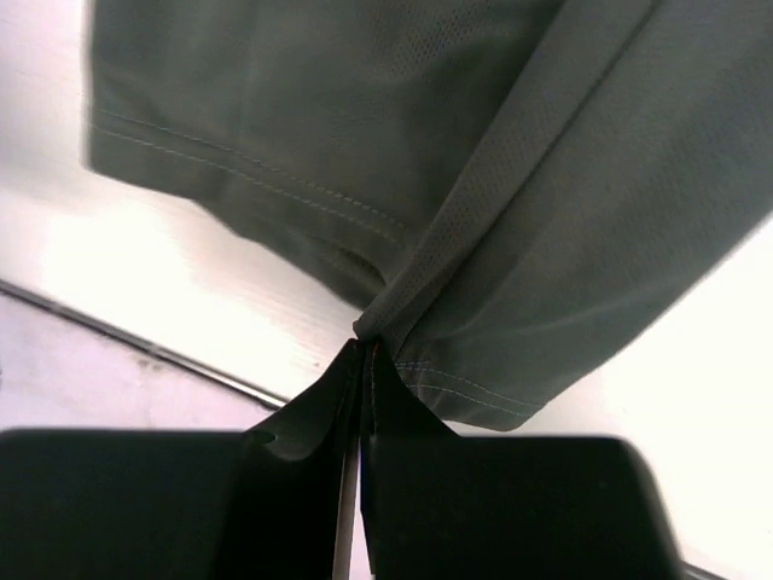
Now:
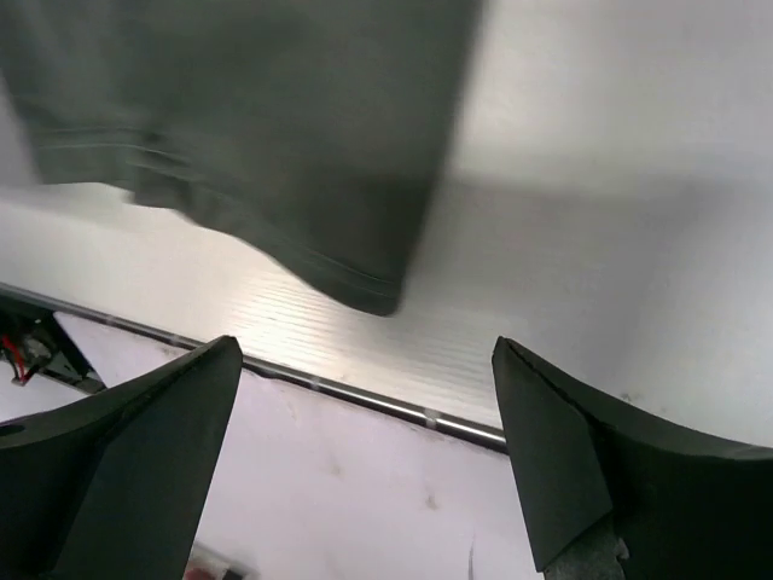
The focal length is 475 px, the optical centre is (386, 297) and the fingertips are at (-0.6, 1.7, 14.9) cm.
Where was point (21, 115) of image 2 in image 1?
[97, 83]
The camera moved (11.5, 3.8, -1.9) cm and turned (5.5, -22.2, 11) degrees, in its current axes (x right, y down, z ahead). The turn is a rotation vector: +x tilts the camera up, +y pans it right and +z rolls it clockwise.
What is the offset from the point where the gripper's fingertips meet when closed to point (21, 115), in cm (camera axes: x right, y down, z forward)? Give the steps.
Match in image 1: (97, 83)
Lens distortion: small
Without the rotation = (97, 83) rotated by (-5.5, 22.2, -11) degrees = (290, 194)
Shift in x = 290 - 21 = 269 px
Pixels from centre = 290 - 386 = -96 px
Depth = (focal length · move right - pixels from centre · move ahead) / shift = (475 · 11.5 - (-96) · (-1.9)) / 269 = (5462.5 - 182.4) / 269 = 5280.1 / 269 = 19.6 cm
Right of the camera ≈ -15.3 cm
Down from the camera ≈ -7.6 cm
Offset = (right, down, depth) - fingertips = (-15.3, -7.6, 19.6) - (-0.6, 1.7, 14.9) = (-14.7, -9.3, 4.7) cm
Would the fingertips close on that exact spot? no
